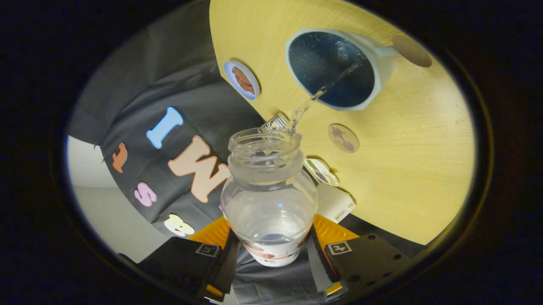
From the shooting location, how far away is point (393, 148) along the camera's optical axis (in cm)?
19.1

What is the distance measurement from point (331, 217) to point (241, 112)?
75.4 centimetres

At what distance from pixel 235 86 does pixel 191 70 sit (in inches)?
19.19

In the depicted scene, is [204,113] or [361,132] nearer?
[361,132]

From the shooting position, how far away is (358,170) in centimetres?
35.0

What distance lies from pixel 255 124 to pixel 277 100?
0.392m

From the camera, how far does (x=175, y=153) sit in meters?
0.680

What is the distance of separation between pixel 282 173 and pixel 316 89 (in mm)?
98

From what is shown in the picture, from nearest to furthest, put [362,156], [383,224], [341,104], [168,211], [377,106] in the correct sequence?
[341,104] → [377,106] → [362,156] → [383,224] → [168,211]

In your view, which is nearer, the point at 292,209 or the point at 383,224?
the point at 292,209

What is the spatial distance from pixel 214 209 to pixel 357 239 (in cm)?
90.2

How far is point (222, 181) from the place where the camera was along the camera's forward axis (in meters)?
0.773

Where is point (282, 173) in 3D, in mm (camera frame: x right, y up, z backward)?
(4, -10, -76)

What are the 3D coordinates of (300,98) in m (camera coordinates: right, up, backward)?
(0.059, 0.169, -0.308)

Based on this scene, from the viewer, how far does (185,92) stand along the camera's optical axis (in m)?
0.625

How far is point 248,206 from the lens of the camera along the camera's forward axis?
0.081 m

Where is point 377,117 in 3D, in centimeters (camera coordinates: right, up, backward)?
(17.0, 7.9, -17.7)

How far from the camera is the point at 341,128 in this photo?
27.6 cm

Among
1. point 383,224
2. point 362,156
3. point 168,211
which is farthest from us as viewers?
point 168,211

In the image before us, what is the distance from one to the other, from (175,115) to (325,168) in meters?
0.872

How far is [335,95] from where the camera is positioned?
0.108 metres

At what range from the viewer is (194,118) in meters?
0.680

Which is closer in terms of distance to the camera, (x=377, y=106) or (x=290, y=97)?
(x=377, y=106)
